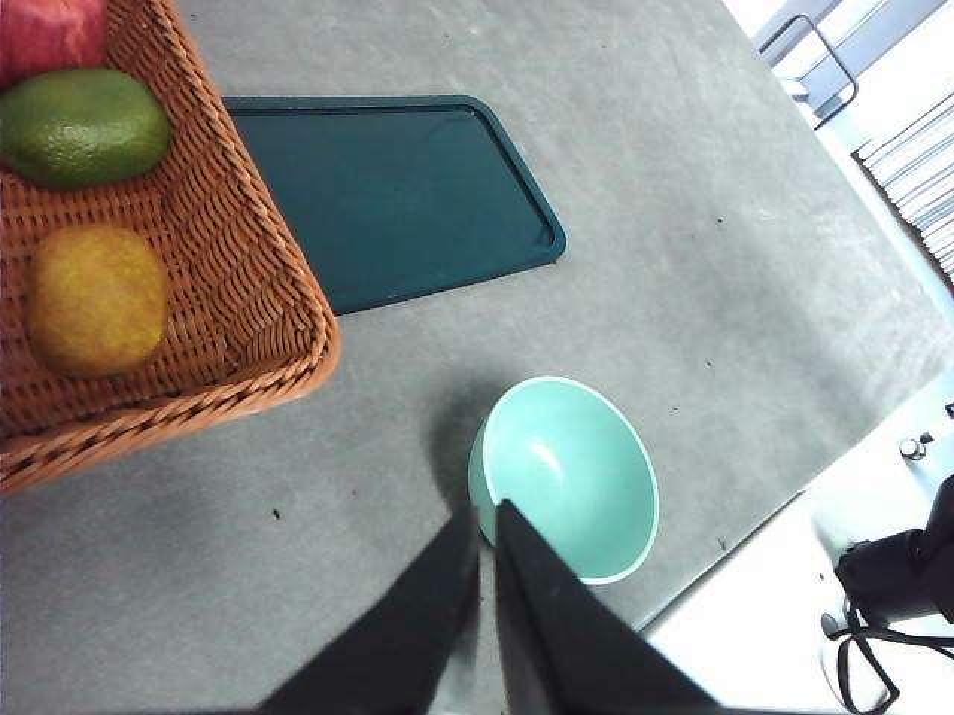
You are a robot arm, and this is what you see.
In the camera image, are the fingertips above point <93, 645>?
yes

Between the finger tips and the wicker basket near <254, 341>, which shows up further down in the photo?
the finger tips

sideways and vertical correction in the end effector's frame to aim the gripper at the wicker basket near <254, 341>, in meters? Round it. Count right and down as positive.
(-0.12, 0.04)

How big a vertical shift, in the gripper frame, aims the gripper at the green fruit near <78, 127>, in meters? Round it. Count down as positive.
-0.06

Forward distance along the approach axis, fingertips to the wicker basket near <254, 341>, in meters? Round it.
0.22

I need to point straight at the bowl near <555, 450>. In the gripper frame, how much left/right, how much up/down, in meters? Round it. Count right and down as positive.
(0.04, 0.14)

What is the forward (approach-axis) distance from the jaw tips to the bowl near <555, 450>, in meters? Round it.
0.28

